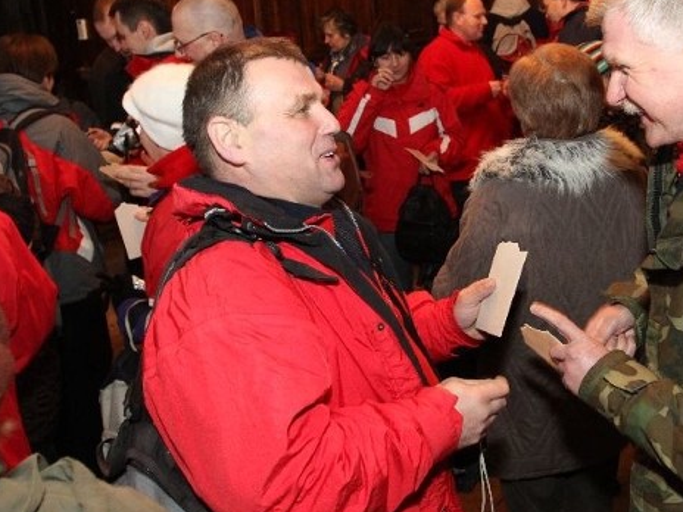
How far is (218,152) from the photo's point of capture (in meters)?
1.51

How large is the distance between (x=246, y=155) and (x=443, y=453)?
2.21 ft

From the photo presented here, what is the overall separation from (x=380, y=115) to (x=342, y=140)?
5.05 feet

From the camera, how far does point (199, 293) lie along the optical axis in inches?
50.0

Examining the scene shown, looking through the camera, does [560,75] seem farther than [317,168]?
Yes

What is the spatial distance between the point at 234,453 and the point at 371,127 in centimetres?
315

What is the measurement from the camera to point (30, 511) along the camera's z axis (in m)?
0.82

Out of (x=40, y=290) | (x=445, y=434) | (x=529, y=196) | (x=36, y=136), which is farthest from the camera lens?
(x=36, y=136)

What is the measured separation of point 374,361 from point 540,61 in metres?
1.17

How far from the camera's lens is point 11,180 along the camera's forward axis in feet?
9.65

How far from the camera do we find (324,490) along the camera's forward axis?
3.96 feet

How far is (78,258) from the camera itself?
334cm

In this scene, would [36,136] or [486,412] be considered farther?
[36,136]

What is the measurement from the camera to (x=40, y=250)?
10.2ft

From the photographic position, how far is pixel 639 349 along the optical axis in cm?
186

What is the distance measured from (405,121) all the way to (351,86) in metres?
1.17

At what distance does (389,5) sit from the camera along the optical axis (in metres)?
8.36

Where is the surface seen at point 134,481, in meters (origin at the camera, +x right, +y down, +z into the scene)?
(-0.36, 0.40, 1.38)

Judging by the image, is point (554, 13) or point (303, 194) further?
point (554, 13)

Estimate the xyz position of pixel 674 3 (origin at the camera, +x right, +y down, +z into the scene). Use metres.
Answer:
(0.59, -0.45, 1.31)

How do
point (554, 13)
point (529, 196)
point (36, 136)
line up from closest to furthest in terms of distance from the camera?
point (529, 196), point (36, 136), point (554, 13)

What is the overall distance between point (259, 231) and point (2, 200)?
178 cm

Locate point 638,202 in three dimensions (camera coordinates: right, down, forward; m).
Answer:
(0.84, -0.15, 2.13)
